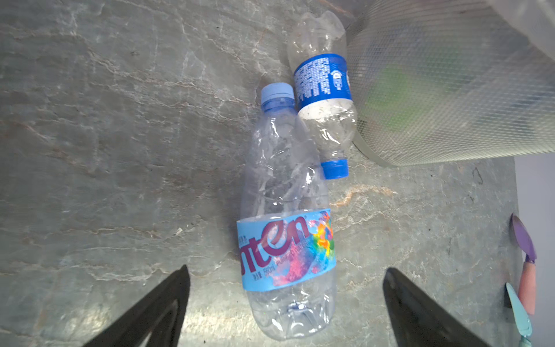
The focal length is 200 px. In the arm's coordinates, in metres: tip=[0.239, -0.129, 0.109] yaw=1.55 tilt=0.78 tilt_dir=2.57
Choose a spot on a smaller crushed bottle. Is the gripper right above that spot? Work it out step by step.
Smaller crushed bottle: pixel (322, 90)
Spot straight below the gripper: (240, 256)
Error right in the picture ≈ 0.068 m
Error up in the picture ≈ 0.137 m
Picture right, in the arm's axes = (cos(yaw), sin(yaw)) = (cos(1.55), sin(1.55)) = (0.021, 1.000)
Picture up, in the arm's axes = (-sin(yaw), cos(yaw)) = (-1.000, 0.021)
Move = error right * picture right + error up * picture up = 0.068 * (0.021, 1.000) + 0.137 * (-1.000, 0.021) = (-0.136, 0.071) m
Target = tip + move = (0.239, -0.129) + (-0.136, 0.071) = (0.103, -0.058) m
Distance to move = sqrt((-0.136)^2 + 0.071^2) = 0.153 m
Lined up (within 0.02 m)? 0.153 >= 0.02, so no
